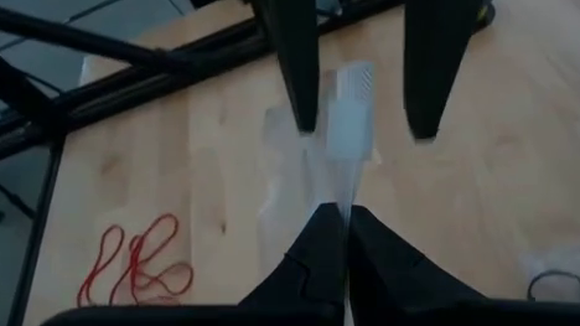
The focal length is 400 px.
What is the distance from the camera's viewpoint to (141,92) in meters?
0.580

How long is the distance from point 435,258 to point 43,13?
3211 mm

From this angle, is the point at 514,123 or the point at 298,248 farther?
the point at 514,123

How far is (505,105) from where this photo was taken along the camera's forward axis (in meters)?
0.398

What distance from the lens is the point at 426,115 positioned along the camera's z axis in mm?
115

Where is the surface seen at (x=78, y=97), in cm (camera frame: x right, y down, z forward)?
(-31.8, -9.9, 61.1)

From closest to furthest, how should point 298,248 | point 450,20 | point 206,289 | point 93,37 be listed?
point 298,248, point 450,20, point 206,289, point 93,37

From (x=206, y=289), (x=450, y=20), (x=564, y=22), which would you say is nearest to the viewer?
(x=450, y=20)

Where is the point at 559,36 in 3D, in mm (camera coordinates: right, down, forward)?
(293, -137, 422)

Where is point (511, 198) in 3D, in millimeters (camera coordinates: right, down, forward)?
(194, 32, 346)

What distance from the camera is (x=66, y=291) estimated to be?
44.6 centimetres

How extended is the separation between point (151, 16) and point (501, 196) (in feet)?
7.525

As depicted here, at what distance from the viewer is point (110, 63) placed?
0.655 metres

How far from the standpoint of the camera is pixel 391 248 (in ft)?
0.252

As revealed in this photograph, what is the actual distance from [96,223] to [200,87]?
0.732 feet

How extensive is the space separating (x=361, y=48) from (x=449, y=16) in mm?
419

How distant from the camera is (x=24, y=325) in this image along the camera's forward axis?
17.31 inches

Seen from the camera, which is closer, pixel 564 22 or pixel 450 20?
pixel 450 20

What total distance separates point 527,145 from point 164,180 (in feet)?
1.297

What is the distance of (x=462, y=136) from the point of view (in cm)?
39.4

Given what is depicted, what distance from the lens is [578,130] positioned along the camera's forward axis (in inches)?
14.15

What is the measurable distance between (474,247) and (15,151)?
25.55 inches

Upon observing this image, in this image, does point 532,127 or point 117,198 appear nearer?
point 532,127
